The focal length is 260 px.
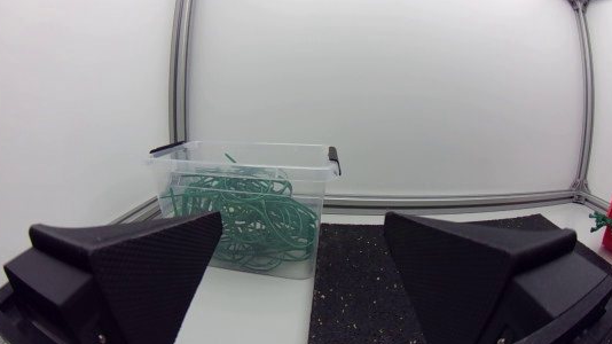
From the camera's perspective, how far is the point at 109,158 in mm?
387

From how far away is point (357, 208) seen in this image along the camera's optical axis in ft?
2.005

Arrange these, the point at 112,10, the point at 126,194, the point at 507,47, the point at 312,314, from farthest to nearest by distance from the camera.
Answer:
the point at 507,47 → the point at 126,194 → the point at 112,10 → the point at 312,314

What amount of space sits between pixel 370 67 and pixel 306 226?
16.71 inches

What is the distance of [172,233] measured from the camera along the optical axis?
0.070m

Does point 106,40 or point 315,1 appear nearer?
point 106,40

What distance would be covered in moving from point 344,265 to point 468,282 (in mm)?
348

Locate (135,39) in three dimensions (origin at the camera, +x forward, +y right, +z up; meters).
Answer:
(0.406, -0.358, 0.269)

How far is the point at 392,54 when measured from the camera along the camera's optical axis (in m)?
0.556

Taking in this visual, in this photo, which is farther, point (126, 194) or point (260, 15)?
point (260, 15)

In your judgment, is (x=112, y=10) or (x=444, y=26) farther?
(x=444, y=26)

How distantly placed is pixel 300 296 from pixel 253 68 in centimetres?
51.3

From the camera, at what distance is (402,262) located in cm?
8.8

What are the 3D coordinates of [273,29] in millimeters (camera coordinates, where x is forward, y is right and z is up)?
(562, -80, 347)

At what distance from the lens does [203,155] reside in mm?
487

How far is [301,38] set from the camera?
56.4 cm

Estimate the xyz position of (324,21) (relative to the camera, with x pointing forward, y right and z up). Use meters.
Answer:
(0.549, 0.047, 0.360)

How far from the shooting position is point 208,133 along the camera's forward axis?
639 mm

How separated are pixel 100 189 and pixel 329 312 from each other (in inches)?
16.92

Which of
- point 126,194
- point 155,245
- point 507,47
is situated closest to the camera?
point 155,245

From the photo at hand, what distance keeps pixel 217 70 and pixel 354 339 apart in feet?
2.076

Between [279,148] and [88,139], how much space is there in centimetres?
35.7

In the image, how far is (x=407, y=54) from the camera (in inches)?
21.73
